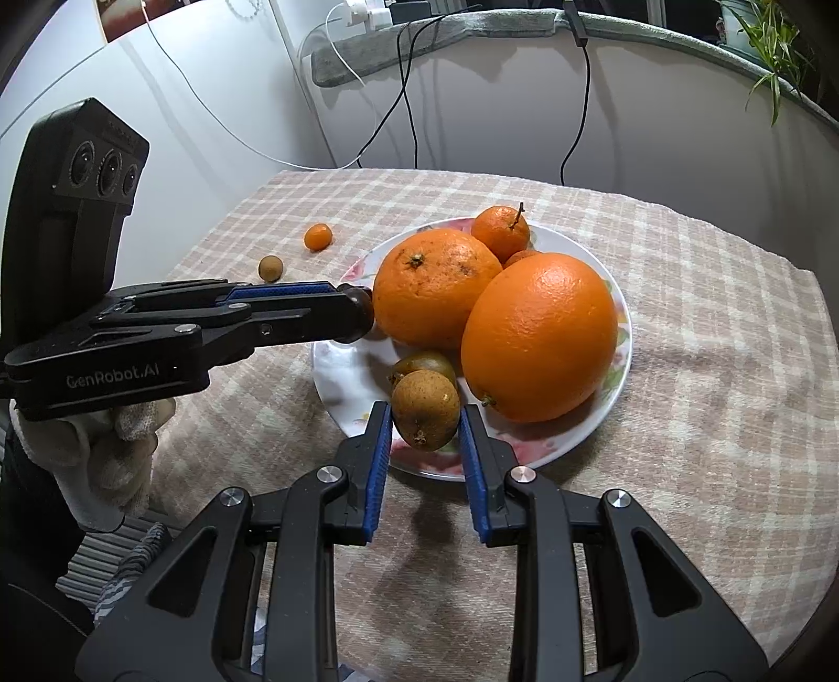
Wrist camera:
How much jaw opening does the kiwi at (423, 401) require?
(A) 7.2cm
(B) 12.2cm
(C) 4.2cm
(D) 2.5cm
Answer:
(D)
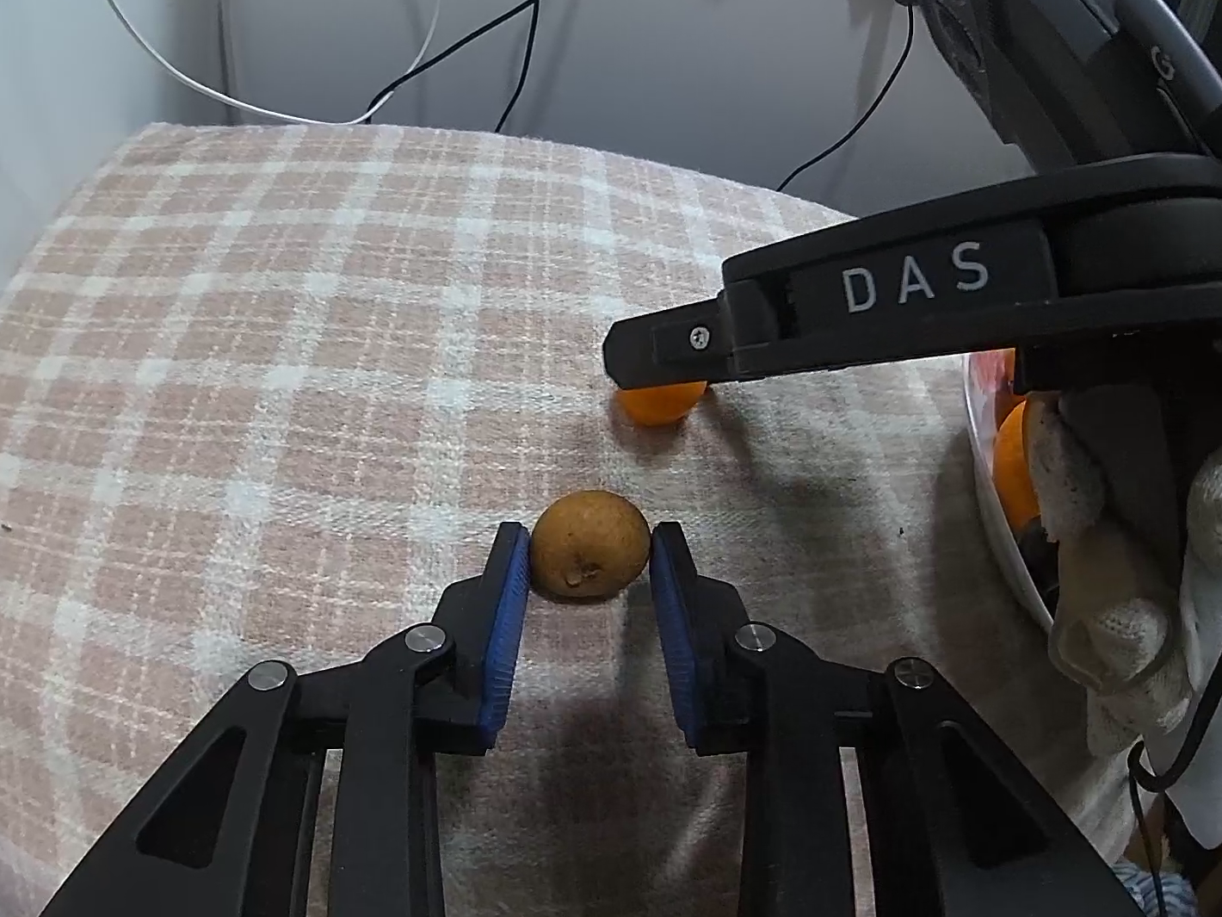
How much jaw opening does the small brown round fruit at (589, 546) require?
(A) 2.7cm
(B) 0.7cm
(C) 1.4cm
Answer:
(A)
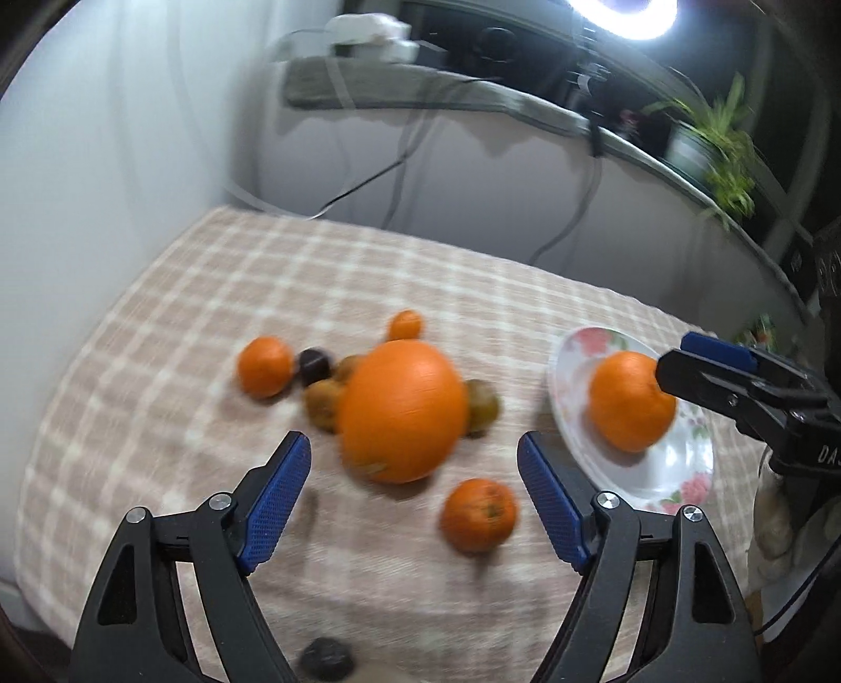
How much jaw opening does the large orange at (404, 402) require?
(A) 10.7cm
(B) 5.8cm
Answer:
(B)
